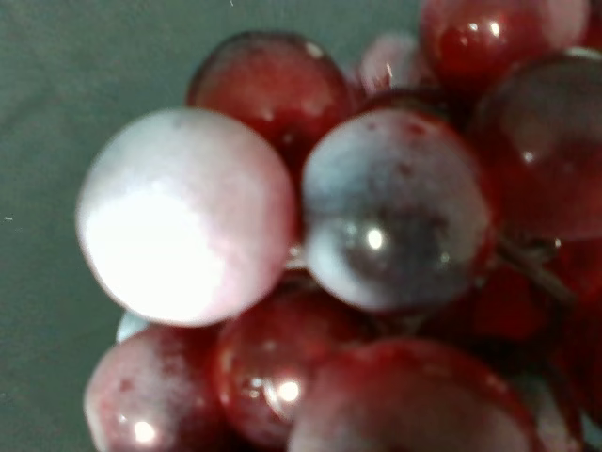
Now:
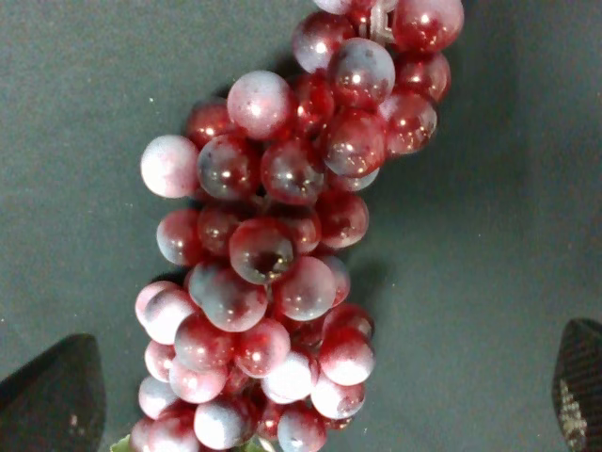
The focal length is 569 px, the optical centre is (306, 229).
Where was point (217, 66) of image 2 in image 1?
out of view
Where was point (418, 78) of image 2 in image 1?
out of view
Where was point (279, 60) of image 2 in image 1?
out of view
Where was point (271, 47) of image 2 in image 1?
out of view
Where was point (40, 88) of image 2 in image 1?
out of view
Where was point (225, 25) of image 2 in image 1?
out of view
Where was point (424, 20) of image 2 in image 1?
out of view
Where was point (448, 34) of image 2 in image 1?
out of view
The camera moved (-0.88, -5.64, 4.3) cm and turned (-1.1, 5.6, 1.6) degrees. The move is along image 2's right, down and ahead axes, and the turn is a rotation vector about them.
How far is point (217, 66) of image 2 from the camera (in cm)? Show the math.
Same point in image 1: out of view, so can't triangulate
Depth ≈ 18.5 cm
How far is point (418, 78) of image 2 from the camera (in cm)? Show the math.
Same point in image 1: out of view, so can't triangulate
Depth ≈ 16.7 cm
